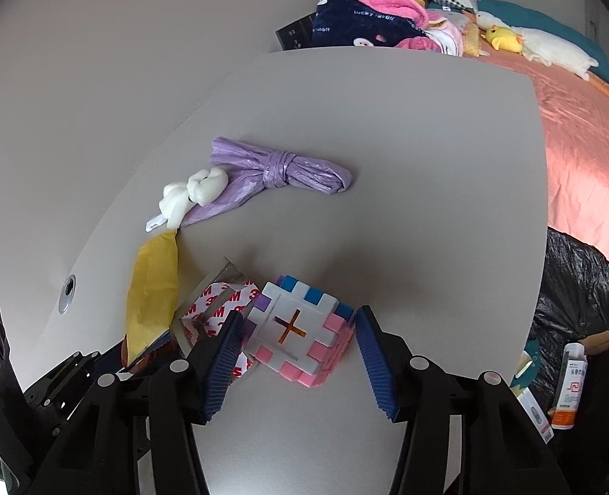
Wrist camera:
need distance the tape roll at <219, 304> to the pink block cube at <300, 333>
approximately 7.7 cm
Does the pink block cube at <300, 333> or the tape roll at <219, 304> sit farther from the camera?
the tape roll
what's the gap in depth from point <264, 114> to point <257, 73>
approximately 9.4 cm
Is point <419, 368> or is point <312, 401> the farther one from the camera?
point <312, 401>
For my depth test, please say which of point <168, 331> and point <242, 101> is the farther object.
point <242, 101>
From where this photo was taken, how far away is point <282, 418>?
approximately 12.7 cm
